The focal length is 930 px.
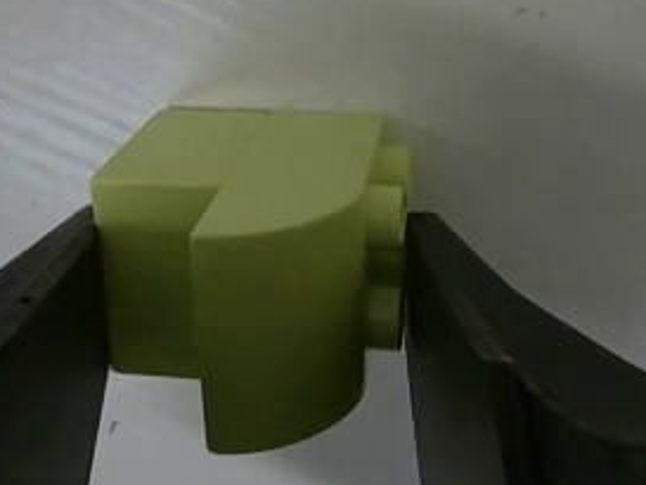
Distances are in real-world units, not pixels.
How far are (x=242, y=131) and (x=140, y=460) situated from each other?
79mm

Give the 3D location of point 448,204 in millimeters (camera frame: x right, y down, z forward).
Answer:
(20, -7, 154)

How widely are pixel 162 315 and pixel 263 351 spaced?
20 millimetres

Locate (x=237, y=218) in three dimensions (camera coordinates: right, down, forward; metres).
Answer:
(-0.011, -0.003, 0.119)

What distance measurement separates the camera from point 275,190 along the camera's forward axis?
12.6cm

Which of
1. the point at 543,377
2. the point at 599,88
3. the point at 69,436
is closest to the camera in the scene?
the point at 543,377

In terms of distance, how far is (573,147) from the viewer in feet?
0.478

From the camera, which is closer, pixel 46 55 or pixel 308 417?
pixel 308 417

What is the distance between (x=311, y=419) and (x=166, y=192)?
0.119ft

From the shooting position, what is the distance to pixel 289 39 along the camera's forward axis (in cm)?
14.6

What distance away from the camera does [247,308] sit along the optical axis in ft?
0.389

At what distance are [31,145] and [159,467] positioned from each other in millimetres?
69

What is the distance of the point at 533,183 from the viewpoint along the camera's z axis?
0.491 ft

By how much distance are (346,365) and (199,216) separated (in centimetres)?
2.9

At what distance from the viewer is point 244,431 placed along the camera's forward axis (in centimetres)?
12.7

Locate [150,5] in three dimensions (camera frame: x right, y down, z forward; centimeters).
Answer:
(-2.8, -3.9, 14.8)

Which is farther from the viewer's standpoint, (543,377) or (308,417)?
(308,417)

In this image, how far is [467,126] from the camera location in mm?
147

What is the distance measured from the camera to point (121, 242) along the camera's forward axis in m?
0.131

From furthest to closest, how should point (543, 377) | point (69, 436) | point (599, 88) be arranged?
point (599, 88) > point (69, 436) > point (543, 377)

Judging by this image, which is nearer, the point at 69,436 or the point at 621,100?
the point at 69,436

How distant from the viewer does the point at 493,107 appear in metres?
0.145
